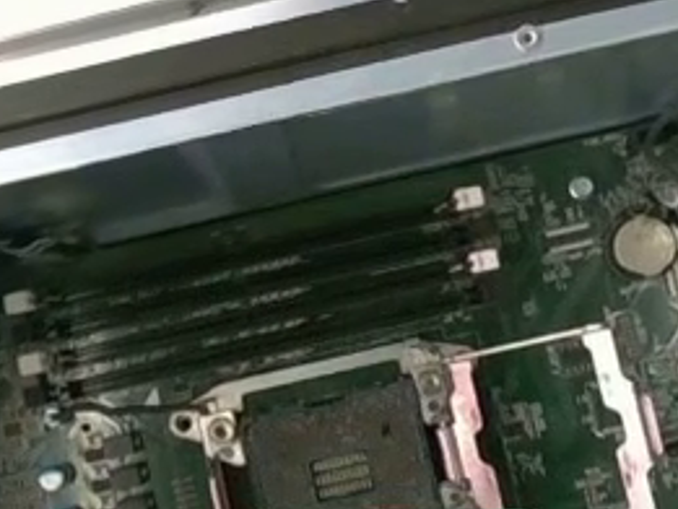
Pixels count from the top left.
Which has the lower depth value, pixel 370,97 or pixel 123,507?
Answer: pixel 370,97
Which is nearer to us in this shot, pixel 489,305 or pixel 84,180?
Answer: pixel 84,180
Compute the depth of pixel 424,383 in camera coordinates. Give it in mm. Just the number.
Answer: 331
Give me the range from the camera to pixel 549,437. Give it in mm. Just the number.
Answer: 336
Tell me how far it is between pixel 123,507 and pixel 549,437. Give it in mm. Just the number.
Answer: 140
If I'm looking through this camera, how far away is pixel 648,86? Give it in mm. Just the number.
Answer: 298
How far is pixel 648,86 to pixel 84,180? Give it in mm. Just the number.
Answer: 160
